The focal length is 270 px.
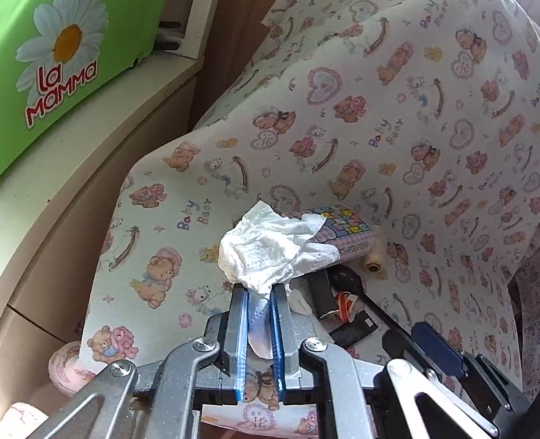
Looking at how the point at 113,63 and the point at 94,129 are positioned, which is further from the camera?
the point at 113,63

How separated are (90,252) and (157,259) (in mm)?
137

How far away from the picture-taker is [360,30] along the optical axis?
0.17m

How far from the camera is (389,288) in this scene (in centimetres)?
25.4

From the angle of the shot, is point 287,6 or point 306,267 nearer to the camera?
point 306,267

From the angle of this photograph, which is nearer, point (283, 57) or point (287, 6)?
point (283, 57)

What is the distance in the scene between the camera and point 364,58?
0.597ft

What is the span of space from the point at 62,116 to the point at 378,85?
0.31m

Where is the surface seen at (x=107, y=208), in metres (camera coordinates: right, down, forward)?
(-0.188, -0.013, 0.276)

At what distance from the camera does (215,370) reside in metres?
0.07

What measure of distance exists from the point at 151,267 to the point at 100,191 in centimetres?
12.9

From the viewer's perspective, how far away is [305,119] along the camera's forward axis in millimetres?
229

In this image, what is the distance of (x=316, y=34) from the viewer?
241mm

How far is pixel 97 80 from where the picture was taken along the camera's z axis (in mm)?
225

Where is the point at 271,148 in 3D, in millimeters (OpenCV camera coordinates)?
(2, -68, 256)

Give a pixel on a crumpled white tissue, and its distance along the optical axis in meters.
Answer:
(274, 251), 0.129 meters

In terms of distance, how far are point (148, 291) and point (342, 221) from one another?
167 mm

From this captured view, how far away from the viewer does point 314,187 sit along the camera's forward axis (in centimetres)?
28.5
